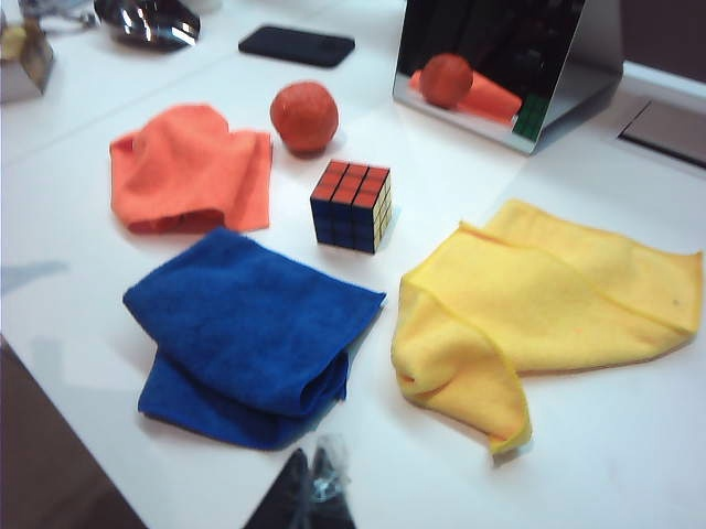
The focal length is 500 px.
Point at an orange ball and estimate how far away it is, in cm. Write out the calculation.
Location: (302, 110)
Endpoints: (290, 85), (322, 149)
Size in the image = sqrt((322 - 290)**2 + (149 - 85)**2) = 72 px
Actual size ~ 7.3 cm
Distance from the camera = focal length * actual size / size in the image = 500 * 7.3 / 72 = 50.7 cm
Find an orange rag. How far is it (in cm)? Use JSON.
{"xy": [188, 175], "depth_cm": 48.8}
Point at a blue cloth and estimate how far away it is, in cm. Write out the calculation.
Location: (250, 327)
Endpoints: (124, 296), (344, 384)
Size in the image = sqrt((344 - 124)**2 + (384 - 296)**2) = 237 px
Actual size ~ 18.0 cm
Distance from the camera = focal length * actual size / size in the image = 500 * 18.0 / 237 = 38.0 cm
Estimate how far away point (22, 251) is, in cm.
48.4
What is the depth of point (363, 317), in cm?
39.8
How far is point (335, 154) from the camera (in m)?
0.560
